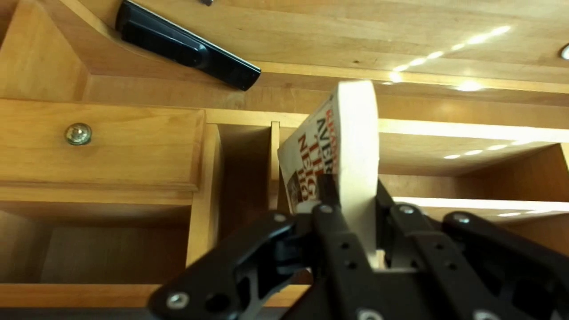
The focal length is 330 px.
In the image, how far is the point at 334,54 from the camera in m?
0.482

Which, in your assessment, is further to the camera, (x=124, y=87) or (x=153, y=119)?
(x=124, y=87)

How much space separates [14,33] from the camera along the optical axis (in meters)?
0.355

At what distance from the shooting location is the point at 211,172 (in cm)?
32.4

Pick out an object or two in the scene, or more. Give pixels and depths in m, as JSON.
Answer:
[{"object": "narrow pigeonhole", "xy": [242, 164], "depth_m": 0.446}, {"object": "book", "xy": [355, 138], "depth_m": 0.146}]

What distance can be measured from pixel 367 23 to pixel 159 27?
10.41 inches

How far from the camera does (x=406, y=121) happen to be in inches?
14.61

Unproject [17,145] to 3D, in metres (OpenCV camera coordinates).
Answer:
(-0.240, -0.014, 0.291)

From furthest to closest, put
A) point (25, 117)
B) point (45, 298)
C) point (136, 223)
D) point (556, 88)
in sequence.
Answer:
point (556, 88)
point (136, 223)
point (25, 117)
point (45, 298)

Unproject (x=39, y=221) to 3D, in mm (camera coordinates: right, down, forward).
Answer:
(-289, 70, 381)

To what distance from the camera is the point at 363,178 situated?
145 mm

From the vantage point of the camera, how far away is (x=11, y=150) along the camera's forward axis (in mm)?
289

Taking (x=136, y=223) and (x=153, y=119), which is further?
(x=136, y=223)

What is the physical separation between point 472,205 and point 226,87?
1.236 feet

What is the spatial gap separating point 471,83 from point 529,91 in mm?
103

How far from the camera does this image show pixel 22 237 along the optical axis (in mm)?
362

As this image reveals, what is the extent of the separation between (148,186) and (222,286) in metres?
0.237

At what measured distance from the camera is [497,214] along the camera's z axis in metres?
0.371
